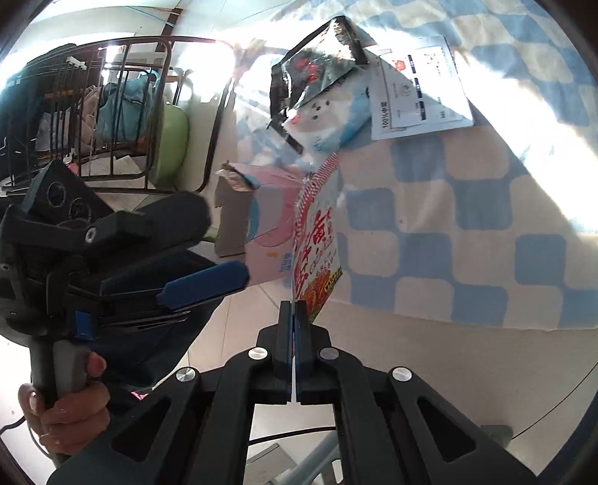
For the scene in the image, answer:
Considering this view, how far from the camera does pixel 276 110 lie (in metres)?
0.35

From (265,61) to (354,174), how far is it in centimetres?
34.5

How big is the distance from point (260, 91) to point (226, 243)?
0.32m

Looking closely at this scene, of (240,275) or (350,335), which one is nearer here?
(240,275)

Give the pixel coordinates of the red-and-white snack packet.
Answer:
[317,238]

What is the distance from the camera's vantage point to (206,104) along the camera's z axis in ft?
1.98

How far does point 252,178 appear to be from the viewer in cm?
29.4

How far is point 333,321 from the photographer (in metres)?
0.34

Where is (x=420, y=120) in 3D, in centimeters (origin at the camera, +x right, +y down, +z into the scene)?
(13.7, -13.8, 21.0)

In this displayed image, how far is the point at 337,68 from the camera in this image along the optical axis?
0.825ft

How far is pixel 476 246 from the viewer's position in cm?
18.9

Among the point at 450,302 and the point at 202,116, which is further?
the point at 202,116

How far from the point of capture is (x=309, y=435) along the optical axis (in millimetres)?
418

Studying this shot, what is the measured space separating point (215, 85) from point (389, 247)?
67.3 cm

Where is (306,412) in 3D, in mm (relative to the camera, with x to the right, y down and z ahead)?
(20, 375, 413)

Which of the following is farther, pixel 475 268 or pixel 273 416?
pixel 273 416

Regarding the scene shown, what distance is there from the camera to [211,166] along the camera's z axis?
1.931 ft

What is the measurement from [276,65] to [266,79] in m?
0.04
